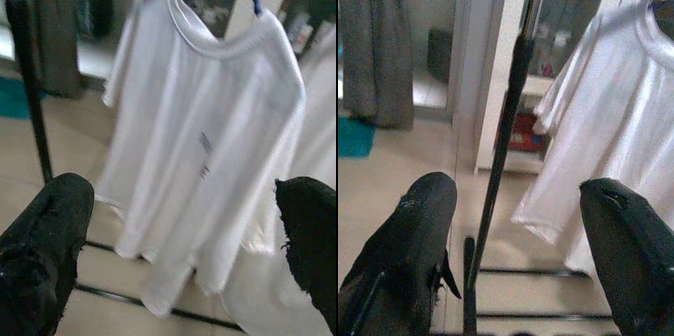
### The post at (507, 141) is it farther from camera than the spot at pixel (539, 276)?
No

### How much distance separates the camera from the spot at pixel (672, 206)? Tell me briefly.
Seen from the camera, the spot at pixel (672, 206) lies at a depth of 53.4 centimeters.

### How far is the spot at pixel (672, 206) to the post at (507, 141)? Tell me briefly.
The Euclidean distance from the spot at pixel (672, 206) to the post at (507, 141) measures 32.9 centimeters.

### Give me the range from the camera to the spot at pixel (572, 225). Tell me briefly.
In this image, the depth of the spot at pixel (572, 225) is roughly 66.9 centimeters.

